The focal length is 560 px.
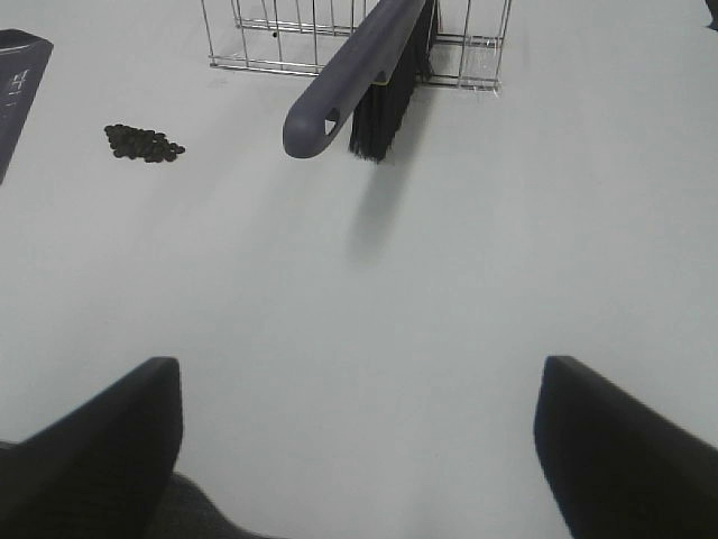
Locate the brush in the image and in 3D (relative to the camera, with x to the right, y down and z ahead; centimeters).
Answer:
(365, 74), at (0.4, -12.4, 39.8)

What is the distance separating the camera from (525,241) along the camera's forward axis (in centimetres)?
45.6

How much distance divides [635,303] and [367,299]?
199mm

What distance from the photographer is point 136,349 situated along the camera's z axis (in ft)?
1.284

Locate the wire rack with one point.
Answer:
(258, 67)

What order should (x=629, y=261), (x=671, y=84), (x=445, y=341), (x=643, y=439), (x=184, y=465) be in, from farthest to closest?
(x=671, y=84) > (x=629, y=261) > (x=445, y=341) > (x=184, y=465) > (x=643, y=439)

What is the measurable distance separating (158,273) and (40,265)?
0.300 feet

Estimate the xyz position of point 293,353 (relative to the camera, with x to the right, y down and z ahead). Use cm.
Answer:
(-4.6, 7.1, 39.0)

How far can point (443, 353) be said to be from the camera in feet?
1.287

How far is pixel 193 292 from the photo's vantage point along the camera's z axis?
0.421 metres

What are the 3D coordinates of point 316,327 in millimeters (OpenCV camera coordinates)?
(-30, 55, 404)

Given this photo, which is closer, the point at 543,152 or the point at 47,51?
the point at 543,152

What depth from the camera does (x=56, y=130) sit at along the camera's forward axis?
534 millimetres

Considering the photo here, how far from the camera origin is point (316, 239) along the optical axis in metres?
0.455

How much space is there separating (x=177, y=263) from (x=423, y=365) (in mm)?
204

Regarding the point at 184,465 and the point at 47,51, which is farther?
the point at 47,51

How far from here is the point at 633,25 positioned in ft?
2.178

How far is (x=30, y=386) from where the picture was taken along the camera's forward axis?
0.373 meters

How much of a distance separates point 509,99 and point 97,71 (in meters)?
0.429
